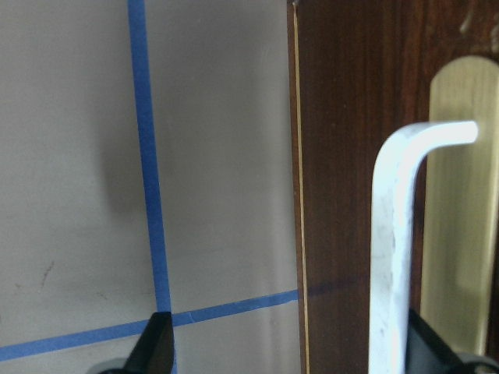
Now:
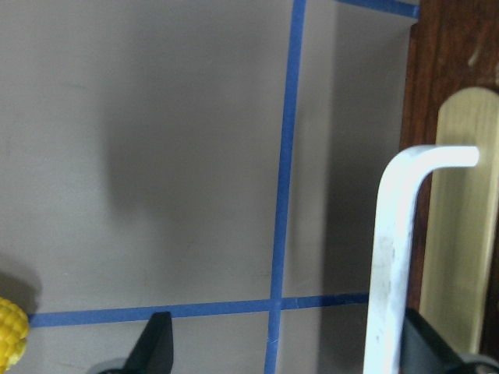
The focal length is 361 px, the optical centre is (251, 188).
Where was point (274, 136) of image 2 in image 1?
[129, 138]
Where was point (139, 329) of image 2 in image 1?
[3, 369]
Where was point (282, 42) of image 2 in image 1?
[121, 27]
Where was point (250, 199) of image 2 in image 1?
[113, 213]
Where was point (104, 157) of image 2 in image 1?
out of view
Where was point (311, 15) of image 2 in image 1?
out of view
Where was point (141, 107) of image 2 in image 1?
out of view
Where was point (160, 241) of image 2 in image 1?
[8, 272]
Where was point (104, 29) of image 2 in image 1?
out of view
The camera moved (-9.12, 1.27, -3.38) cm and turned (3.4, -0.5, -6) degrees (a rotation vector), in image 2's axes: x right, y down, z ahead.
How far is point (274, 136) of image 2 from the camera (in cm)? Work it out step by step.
In image 1: (129, 138)
Lens distortion: small
Corrected for the turn = (129, 138) rotated by (-3.4, 0.5, 6) degrees = (138, 148)
Shift in x = 138 - 274 = -136 px
Pixels from centre = 138 - 251 = -113 px
Depth = (focal length × move right - pixels from centre × move ahead) / shift = (361 × (-9.12) - (-113) × (-3.38)) / (-136) = (-3292.32 - 381.94) / (-136) = -3674.26 / (-136) = 27.0 cm
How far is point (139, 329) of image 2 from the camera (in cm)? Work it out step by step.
In image 1: (3, 369)
Lens distortion: small
Corrected for the turn = (3, 369) rotated by (-3.4, 0.5, 6) degrees = (-19, 368)
Shift in x = -19 - 139 = -158 px
Pixels from centre = -19 - 251 = -270 px
Depth = (focal length × move right - pixels from centre × move ahead) / shift = (361 × (-9.12) - (-270) × (-3.38)) / (-158) = (-3292.32 - 912.6) / (-158) = -4204.92 / (-158) = 26.6 cm
